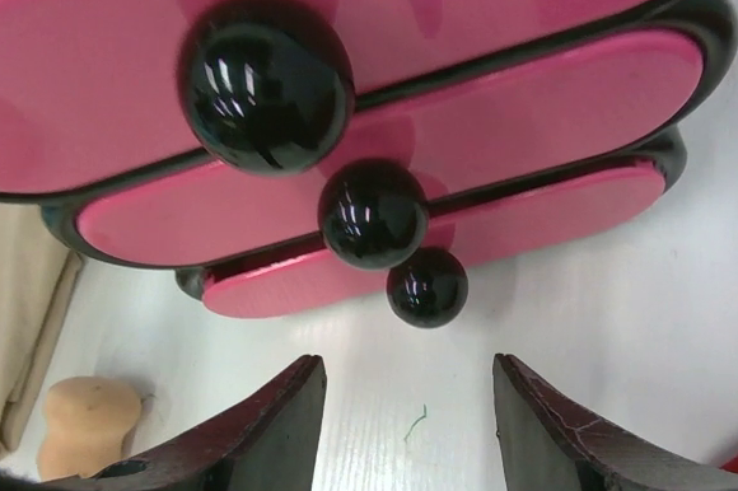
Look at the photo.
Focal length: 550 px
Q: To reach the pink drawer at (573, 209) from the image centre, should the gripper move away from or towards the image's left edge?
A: Away from
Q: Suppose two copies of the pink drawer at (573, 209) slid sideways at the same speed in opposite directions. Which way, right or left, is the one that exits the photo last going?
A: Left
